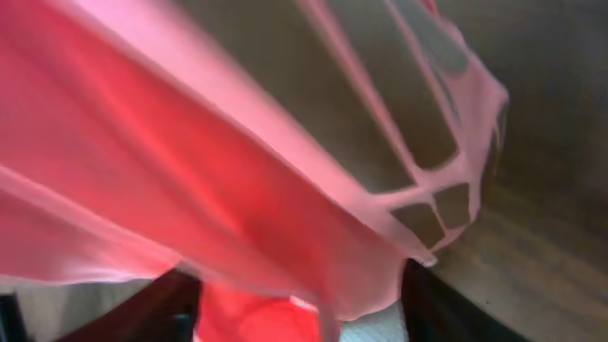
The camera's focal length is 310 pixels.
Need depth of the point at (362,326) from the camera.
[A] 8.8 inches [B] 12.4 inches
A
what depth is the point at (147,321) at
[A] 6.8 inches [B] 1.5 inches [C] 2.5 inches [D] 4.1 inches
C
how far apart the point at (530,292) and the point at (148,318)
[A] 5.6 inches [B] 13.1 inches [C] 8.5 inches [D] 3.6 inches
C
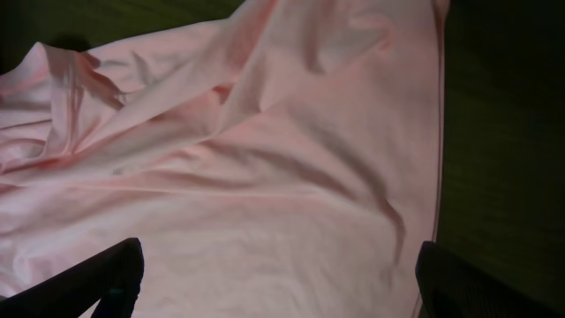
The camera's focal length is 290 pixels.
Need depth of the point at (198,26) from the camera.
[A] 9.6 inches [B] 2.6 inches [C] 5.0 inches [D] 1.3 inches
A
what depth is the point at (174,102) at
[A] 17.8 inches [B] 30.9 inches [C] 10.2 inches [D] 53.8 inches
C
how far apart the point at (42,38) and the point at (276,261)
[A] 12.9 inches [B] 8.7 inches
A
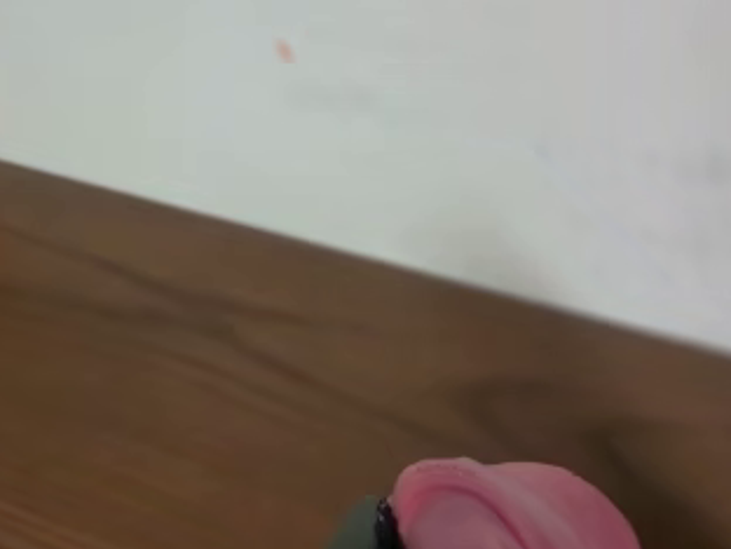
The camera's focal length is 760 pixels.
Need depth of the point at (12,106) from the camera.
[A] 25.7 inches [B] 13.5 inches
A
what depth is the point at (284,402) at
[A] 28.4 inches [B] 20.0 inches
B
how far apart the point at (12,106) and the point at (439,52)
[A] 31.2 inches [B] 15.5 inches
B
